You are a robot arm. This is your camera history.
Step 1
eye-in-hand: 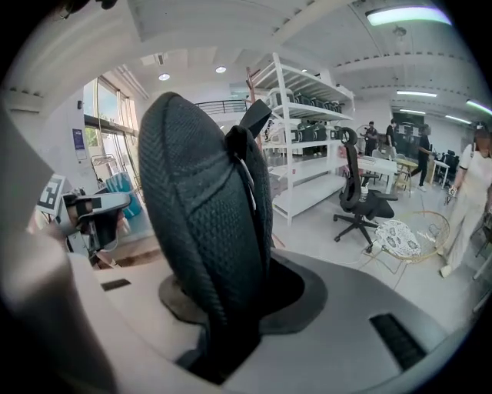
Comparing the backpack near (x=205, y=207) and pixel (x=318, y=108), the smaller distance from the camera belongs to the backpack near (x=205, y=207).
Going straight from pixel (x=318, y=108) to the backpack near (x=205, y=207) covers 1.7 m.
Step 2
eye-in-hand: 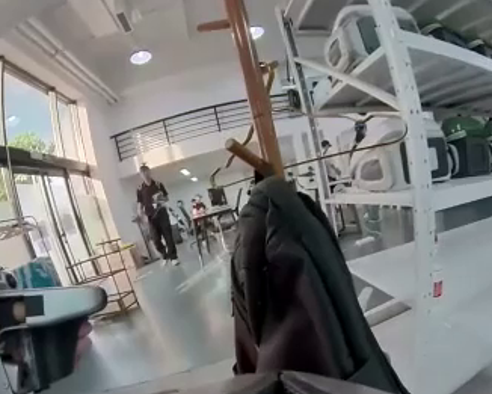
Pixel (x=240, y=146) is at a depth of 0.3 m.
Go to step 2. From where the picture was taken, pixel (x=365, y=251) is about 2.1 m away.
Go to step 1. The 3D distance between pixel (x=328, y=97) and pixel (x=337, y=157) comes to 1.3 m.
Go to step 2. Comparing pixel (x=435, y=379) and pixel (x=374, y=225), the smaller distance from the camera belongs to pixel (x=435, y=379).
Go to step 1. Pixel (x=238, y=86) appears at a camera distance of 5.2 m.
